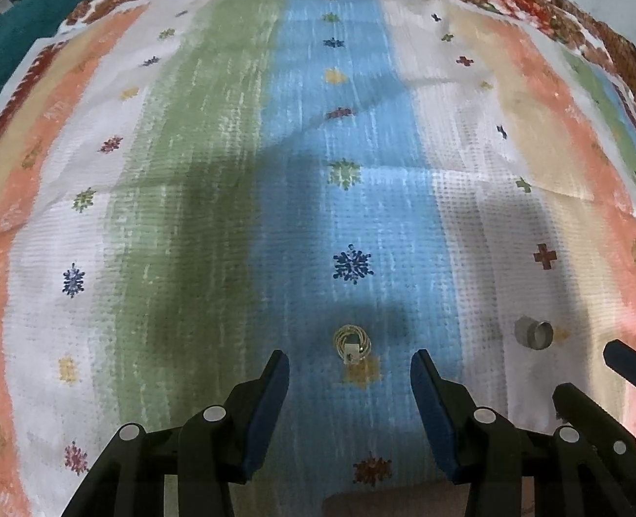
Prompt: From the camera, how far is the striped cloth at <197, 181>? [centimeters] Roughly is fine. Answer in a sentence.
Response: From where the picture was taken, the striped cloth at <197, 181> is about 18 cm away.

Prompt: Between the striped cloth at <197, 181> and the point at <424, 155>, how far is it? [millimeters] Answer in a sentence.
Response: The direct distance between the point at <424, 155> and the striped cloth at <197, 181> works out to 153 mm.

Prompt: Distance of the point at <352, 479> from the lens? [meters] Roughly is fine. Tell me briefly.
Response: The depth of the point at <352, 479> is 0.13 m.

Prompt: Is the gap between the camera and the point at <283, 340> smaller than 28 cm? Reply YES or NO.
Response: YES.

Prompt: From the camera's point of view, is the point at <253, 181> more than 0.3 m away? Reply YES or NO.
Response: NO.

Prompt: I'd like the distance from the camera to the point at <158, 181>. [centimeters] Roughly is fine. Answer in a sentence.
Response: From the viewpoint of this photo, the point at <158, 181> is 18 cm away.

